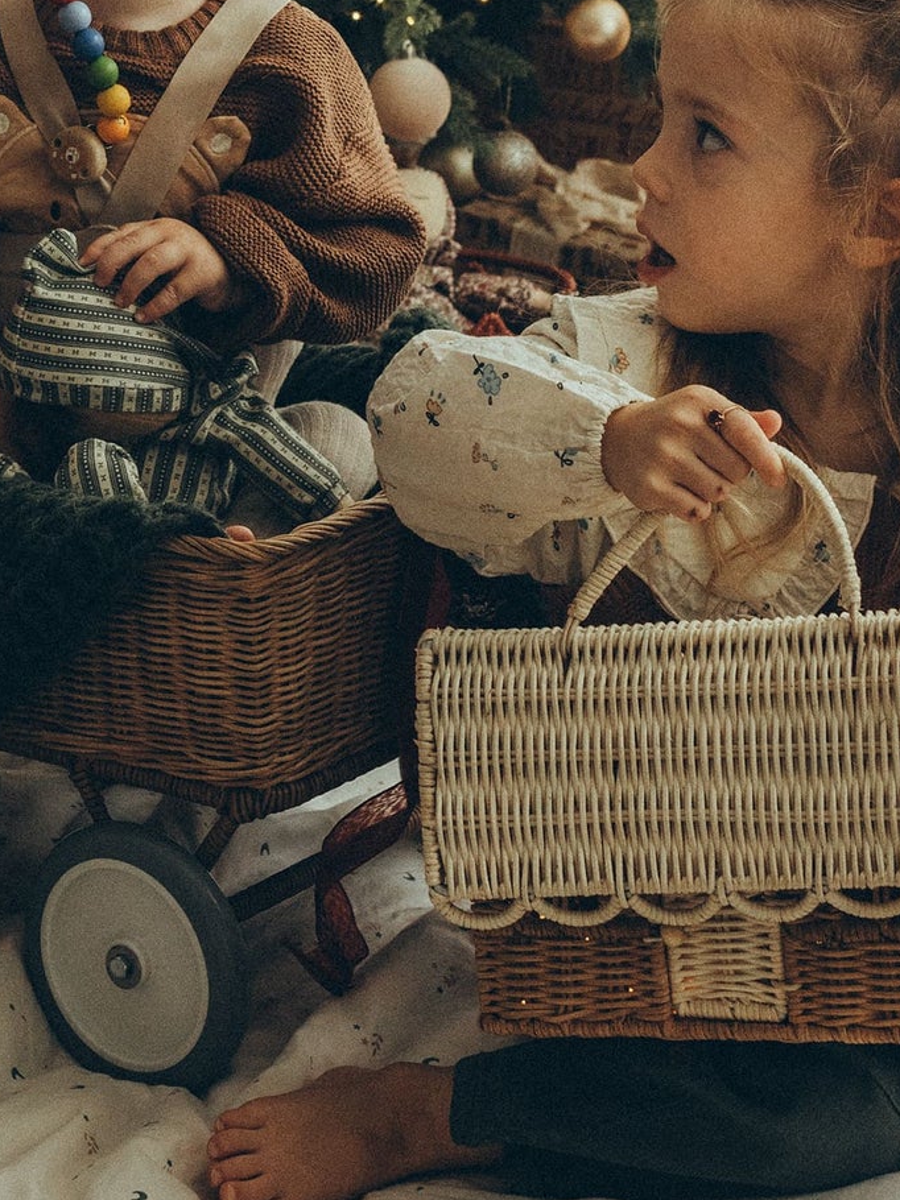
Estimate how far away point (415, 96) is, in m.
2.244
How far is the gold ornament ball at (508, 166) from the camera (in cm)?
255.9
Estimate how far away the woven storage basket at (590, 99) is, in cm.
275.9
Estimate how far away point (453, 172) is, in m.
2.527
